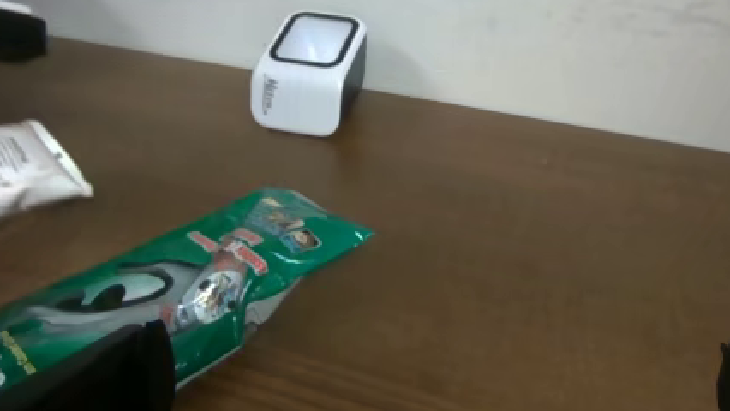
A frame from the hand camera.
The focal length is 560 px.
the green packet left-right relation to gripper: left
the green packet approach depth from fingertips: 19.0 centimeters
